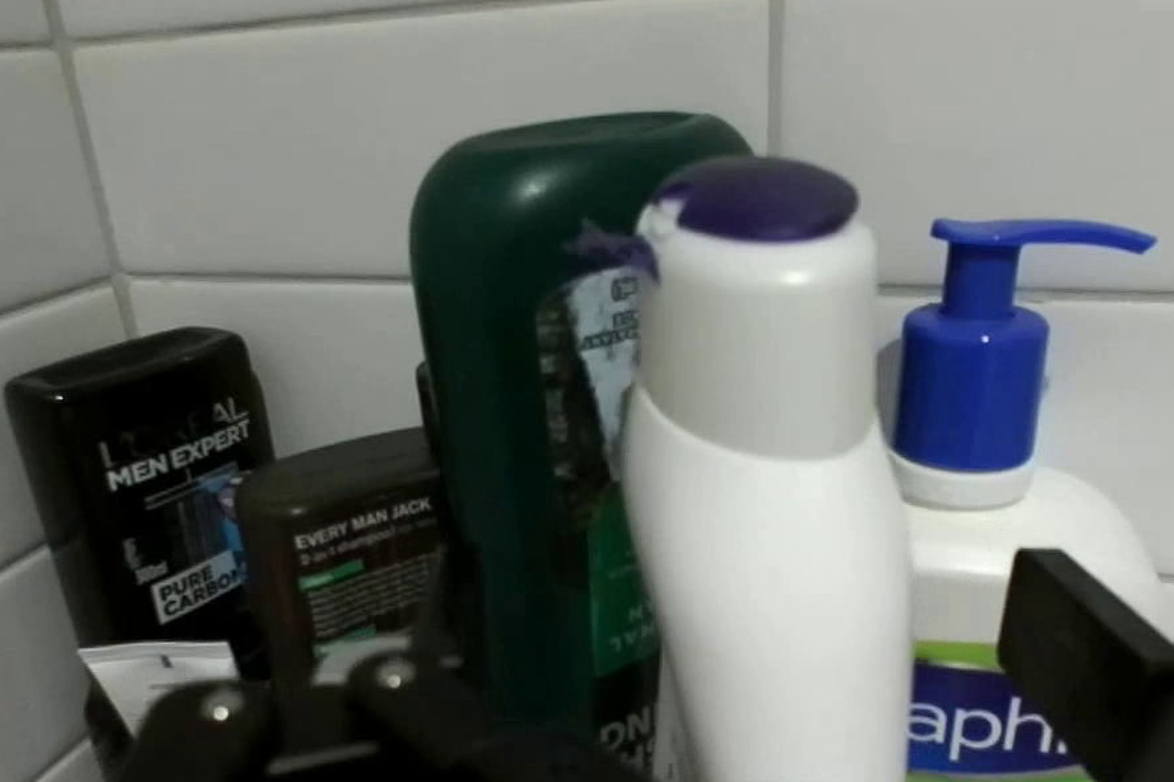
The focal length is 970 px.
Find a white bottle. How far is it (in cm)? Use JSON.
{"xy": [763, 508], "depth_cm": 12.3}
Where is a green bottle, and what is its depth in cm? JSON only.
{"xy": [529, 309], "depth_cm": 19.4}
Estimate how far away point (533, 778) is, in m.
0.089
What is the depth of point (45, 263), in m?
0.305
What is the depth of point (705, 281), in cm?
12.3
